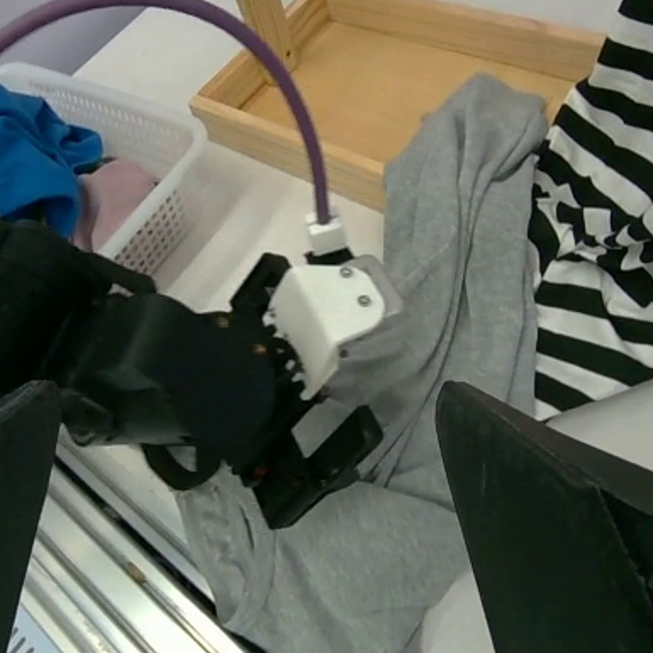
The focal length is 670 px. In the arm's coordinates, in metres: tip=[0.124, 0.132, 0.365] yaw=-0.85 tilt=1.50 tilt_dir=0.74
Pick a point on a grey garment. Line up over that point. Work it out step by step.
Grey garment: at (336, 589)
Where the gripper would land: (408, 639)
Offset right in the picture: about -0.043 m
Offset up in the picture: about 0.034 m
Picture right, in the arm's axes = (cos(yaw), sin(yaw)) = (cos(-0.85), sin(-0.85)) = (0.660, -0.751)
Picture up, in the arm's axes = (-sin(yaw), cos(yaw)) = (0.751, 0.660)
Move = offset right * picture right + offset up * picture up = -0.043 * (0.660, -0.751) + 0.034 * (0.751, 0.660) = (-0.003, 0.055) m
Goal = tip + move = (0.124, 0.132) + (-0.003, 0.055) = (0.121, 0.187) m
Length of the move = sqrt((-0.003)^2 + 0.055^2) = 0.055 m
Lined up before the move (within 0.02 m)? 0.055 >= 0.02, so no
